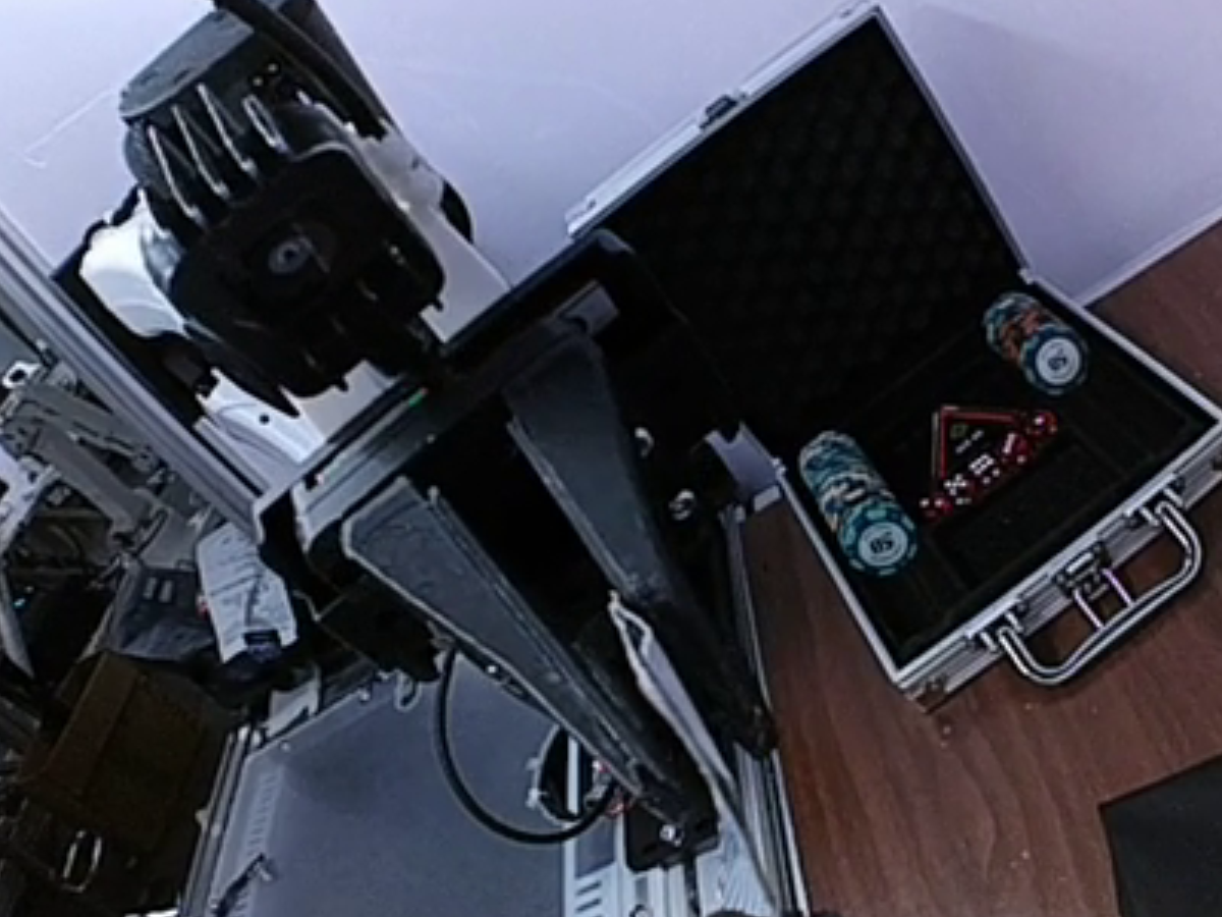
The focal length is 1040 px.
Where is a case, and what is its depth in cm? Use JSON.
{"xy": [817, 221], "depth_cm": 58.0}
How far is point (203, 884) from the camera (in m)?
0.735
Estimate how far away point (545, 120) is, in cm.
60.6
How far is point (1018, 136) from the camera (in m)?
0.646
